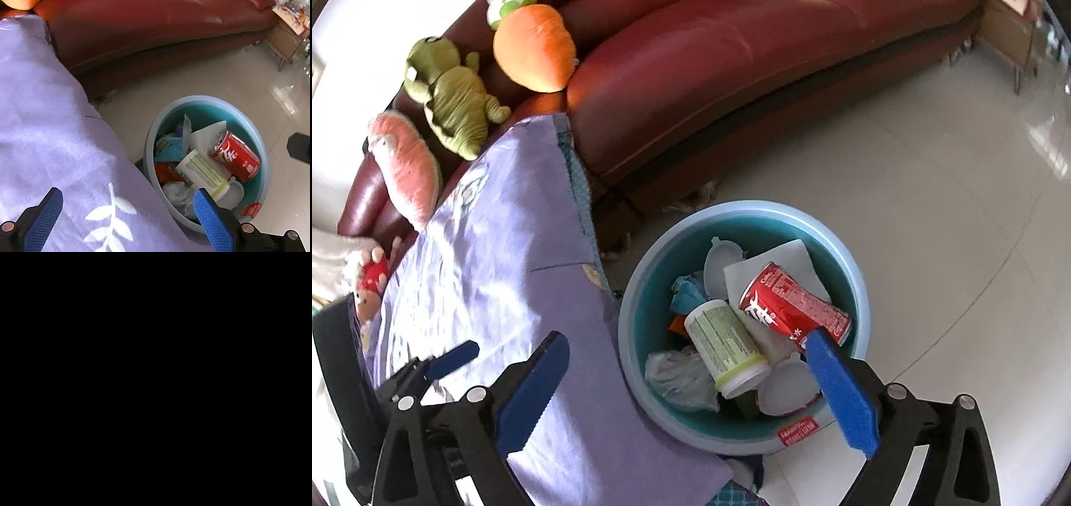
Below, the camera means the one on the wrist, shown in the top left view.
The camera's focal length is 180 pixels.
Between the red cola can seen at (x=234, y=155) and the dark red sofa seen at (x=147, y=19), how much farther out is the latter?
(A) 49.8 cm
(B) 5.2 cm
(C) 11.1 cm
(D) 23.5 cm
D
is the green label seen at (x=202, y=172) further away than 50 cm from cam
(A) No
(B) Yes
A
In this image, which is closer: pixel (x=104, y=152) or pixel (x=244, y=176)?
(A) pixel (x=244, y=176)
(B) pixel (x=104, y=152)
B
Which is farther away in this picture, pixel (x=217, y=191) or the round teal bin seen at (x=258, y=139)?
(A) pixel (x=217, y=191)
(B) the round teal bin seen at (x=258, y=139)
B
Please tell me the depth of pixel (x=199, y=102) as seen from the camera.
(A) 55.7 cm
(B) 18.0 cm
(C) 31.7 cm
(D) 10.3 cm
C
